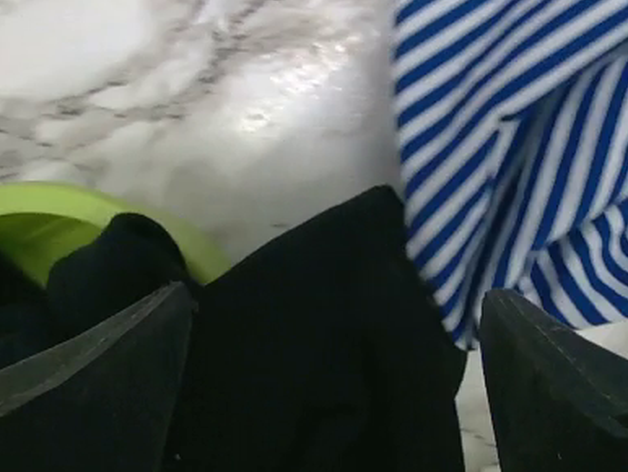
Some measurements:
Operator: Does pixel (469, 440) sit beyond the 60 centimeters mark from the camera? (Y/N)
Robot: N.
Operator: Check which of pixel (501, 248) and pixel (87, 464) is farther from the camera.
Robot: Pixel (501, 248).
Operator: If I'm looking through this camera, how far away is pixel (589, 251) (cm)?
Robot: 21.8 centimeters.
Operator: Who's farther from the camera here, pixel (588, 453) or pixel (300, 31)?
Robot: Pixel (300, 31).
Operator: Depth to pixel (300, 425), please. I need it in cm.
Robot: 20.0 centimeters.
